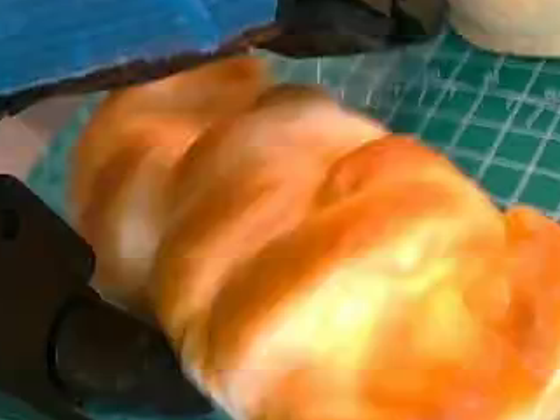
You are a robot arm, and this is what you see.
Pixel column 365, row 108 sits 6.7 in from the camera.
Of pixel column 536, row 168 and pixel column 456, row 42, the lower depth value goes to pixel column 536, row 168.
The estimated depth of pixel column 440, row 75 from the camera is 6.6 in.
